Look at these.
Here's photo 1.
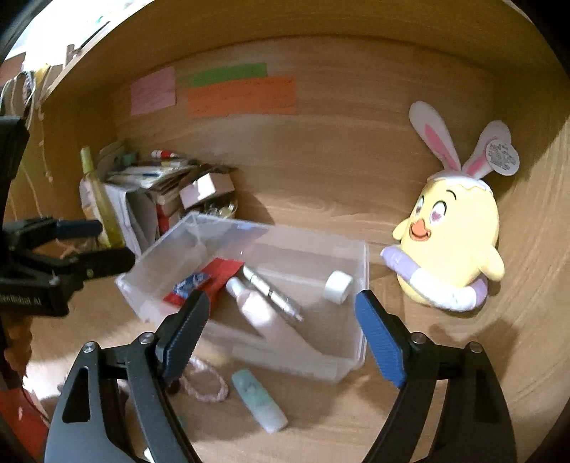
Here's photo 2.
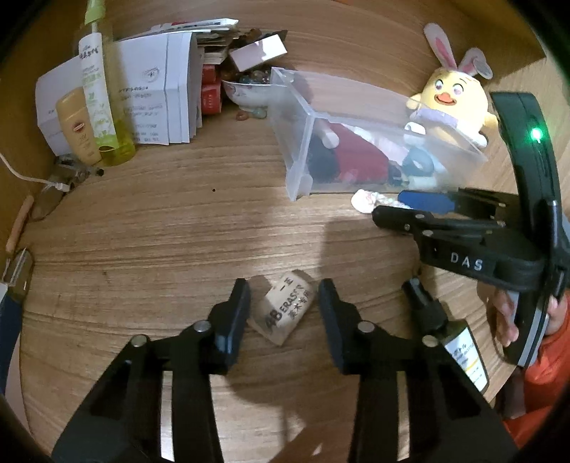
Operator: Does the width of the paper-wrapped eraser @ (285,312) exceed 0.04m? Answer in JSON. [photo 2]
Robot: {"estimate": false}
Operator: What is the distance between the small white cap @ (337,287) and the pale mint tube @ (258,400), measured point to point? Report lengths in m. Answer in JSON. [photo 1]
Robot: {"estimate_m": 0.156}
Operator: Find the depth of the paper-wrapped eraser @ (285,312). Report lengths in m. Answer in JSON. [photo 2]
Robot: {"estimate_m": 0.121}
